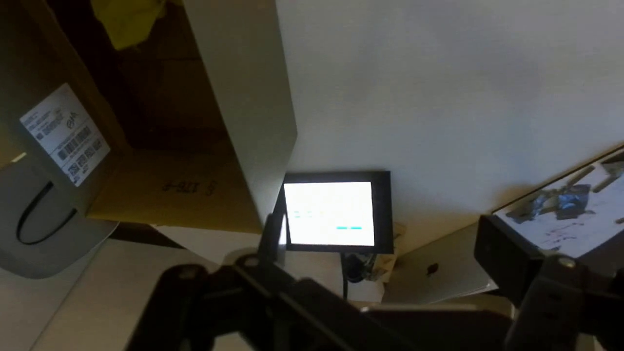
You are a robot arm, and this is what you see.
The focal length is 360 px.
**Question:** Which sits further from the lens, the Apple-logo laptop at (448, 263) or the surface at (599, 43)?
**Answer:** the Apple-logo laptop at (448, 263)

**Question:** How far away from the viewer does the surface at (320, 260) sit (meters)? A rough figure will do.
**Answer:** around 1.15 m

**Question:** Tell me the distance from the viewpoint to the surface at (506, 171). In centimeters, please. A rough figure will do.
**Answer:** around 75 cm

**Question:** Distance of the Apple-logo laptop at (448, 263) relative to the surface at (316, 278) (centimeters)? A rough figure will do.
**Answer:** around 52 cm

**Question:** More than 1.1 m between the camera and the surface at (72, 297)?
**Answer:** yes

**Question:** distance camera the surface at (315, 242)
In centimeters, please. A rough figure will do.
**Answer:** around 92 cm

